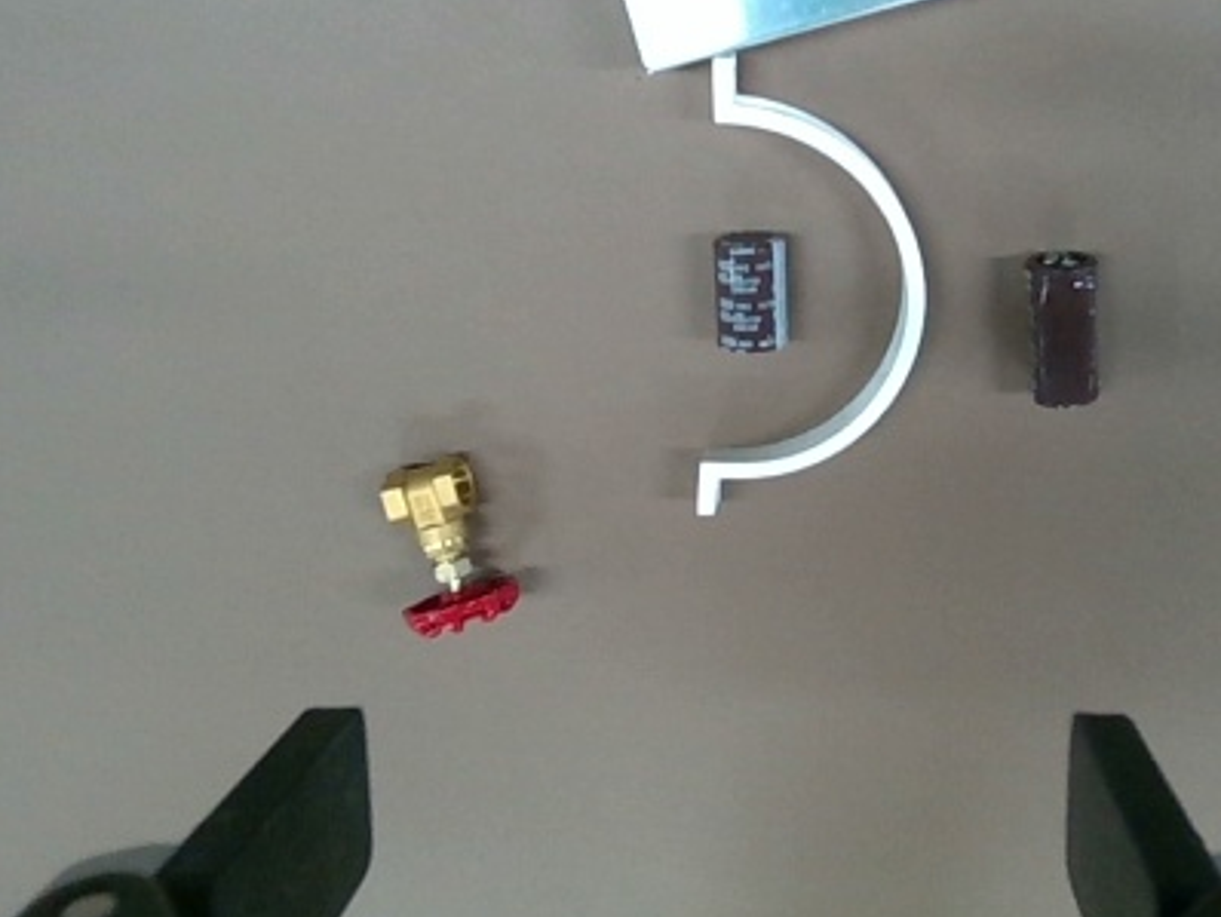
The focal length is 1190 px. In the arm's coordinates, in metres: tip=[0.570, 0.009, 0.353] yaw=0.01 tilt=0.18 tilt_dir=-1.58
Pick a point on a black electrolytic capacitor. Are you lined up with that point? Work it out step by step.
Black electrolytic capacitor: at (750, 289)
Spot straight below the gripper: (769, 265)
Gap right in the picture: about -0.008 m
Gap up in the picture: about -0.010 m
Picture right, in the arm's axes = (cos(yaw), sin(yaw)) = (cos(0.01), sin(0.01)) = (1.000, 0.010)
Picture up, in the arm's axes = (-sin(yaw), cos(yaw)) = (-0.010, 1.000)
Move = gap right * picture right + gap up * picture up = -0.008 * (1.000, 0.010) + (-0.010) * (-0.010, 1.000) = (-0.008, -0.010) m
Goal = tip + move = (0.570, 0.009) + (-0.008, -0.010) = (0.562, -0.001) m
Distance to move = sqrt((-0.008)^2 + (-0.010)^2) = 0.013 m
Lined up (within 0.02 m)? 0.013 < 0.02, so yes
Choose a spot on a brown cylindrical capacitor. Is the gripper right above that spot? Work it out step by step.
Brown cylindrical capacitor: at (1059, 329)
Spot straight below the gripper: (769, 265)
Gap right in the picture: about 0.120 m
Gap up in the picture: about -0.029 m
Picture right, in the arm's axes = (cos(yaw), sin(yaw)) = (cos(0.01), sin(0.01)) = (1.000, 0.010)
Picture up, in the arm's axes = (-sin(yaw), cos(yaw)) = (-0.010, 1.000)
Move = gap right * picture right + gap up * picture up = 0.120 * (1.000, 0.010) + (-0.029) * (-0.010, 1.000) = (0.120, -0.028) m
Goal = tip + move = (0.570, 0.009) + (0.120, -0.028) = (0.690, -0.019) m
Distance to move = sqrt(0.120^2 + (-0.028)^2) = 0.123 m
Lined up (within 0.02 m)? 0.123 >= 0.02, so no
